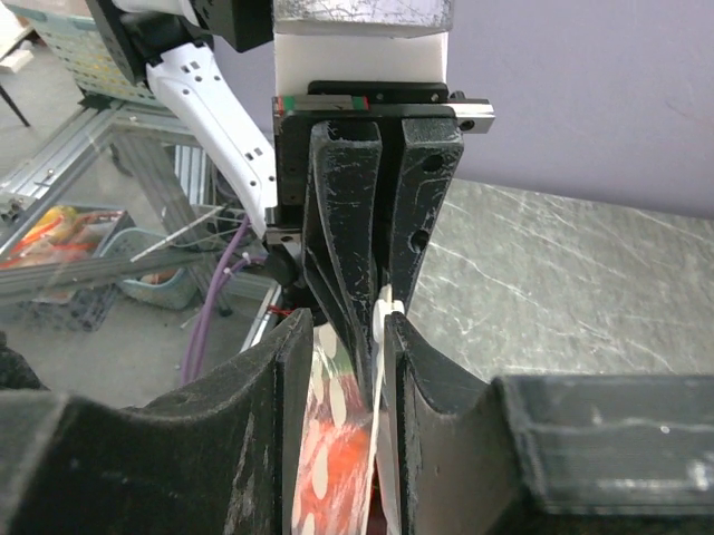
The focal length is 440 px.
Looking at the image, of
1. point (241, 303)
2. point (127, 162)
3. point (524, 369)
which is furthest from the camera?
point (241, 303)

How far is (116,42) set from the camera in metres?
0.400

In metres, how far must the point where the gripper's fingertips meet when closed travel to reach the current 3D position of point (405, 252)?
0.036

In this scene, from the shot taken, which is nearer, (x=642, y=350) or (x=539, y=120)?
(x=642, y=350)

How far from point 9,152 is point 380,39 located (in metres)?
2.451

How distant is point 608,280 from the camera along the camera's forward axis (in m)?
0.556

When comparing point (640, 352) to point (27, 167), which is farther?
point (27, 167)

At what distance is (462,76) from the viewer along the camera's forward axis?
0.576 meters

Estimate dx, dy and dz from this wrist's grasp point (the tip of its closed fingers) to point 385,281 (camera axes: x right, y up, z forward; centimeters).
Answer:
(1.1, 1.0, 2.6)

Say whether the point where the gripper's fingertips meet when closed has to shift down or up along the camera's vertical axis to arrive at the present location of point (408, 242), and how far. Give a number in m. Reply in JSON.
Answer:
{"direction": "up", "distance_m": 0.025}

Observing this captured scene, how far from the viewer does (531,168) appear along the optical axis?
66.1cm

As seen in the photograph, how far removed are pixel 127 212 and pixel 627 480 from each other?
5.552 feet

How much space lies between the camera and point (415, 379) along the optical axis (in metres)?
0.083

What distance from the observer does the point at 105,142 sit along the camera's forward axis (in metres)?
0.766

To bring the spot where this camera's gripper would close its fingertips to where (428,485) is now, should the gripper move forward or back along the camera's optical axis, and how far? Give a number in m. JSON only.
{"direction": "back", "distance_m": 0.085}

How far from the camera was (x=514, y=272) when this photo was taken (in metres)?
0.565

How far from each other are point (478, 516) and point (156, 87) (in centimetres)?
48.2

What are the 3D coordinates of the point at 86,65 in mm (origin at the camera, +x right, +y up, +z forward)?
(-484, 346, 753)

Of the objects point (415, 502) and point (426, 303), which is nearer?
point (415, 502)

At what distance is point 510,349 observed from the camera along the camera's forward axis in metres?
0.501

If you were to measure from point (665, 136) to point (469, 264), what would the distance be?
12.15 inches

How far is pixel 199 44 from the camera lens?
43.4cm

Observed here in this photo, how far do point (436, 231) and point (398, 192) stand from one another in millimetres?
463

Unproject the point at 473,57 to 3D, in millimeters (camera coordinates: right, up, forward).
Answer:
(137, 263, 553)

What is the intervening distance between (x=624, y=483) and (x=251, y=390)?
0.059 m

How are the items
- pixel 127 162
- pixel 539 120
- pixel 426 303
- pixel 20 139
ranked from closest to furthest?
pixel 426 303 < pixel 539 120 < pixel 127 162 < pixel 20 139

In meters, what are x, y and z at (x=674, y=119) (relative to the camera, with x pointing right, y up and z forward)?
(0.393, 0.184, 0.551)
